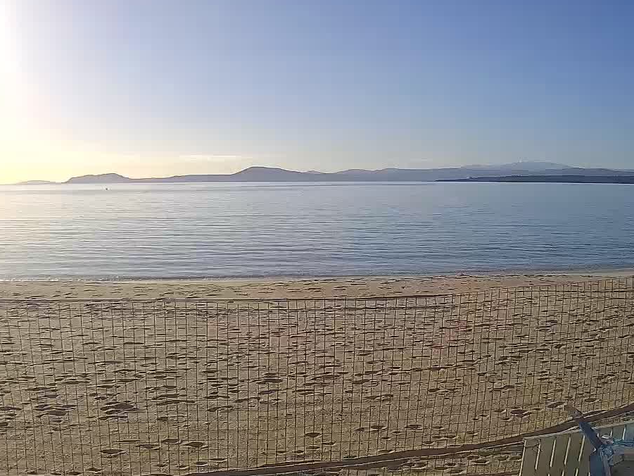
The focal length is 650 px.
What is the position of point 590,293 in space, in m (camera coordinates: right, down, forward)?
(7.16, 1.49, 18.29)

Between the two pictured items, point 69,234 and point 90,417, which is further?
point 69,234

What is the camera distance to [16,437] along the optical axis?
7223 mm

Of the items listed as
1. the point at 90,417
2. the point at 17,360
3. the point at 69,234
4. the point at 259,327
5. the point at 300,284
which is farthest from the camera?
the point at 69,234

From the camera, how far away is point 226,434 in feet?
24.7

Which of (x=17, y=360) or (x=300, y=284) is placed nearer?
(x=17, y=360)

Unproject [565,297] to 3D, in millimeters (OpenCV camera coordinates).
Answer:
(6419, 1563, 18015)

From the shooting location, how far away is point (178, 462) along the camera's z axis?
6.77 metres

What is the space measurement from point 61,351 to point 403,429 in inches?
251

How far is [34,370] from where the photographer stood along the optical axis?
9.86 metres

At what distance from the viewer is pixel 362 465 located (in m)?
6.72

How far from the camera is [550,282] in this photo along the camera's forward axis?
2231 cm

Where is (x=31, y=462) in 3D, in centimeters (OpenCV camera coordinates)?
(-298, 234, 649)

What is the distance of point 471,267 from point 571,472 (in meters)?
22.7

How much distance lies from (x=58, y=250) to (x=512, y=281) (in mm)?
21534

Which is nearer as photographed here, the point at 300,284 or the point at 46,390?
the point at 46,390

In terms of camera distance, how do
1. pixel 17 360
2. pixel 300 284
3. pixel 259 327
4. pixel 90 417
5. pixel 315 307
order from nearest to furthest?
pixel 90 417 → pixel 17 360 → pixel 259 327 → pixel 315 307 → pixel 300 284

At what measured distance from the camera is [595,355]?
1169 cm

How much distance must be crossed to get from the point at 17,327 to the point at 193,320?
148 inches

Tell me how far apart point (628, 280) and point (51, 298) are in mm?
17636

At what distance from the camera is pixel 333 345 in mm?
11937

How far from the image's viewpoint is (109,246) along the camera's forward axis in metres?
33.5

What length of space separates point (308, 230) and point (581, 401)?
35.5 m
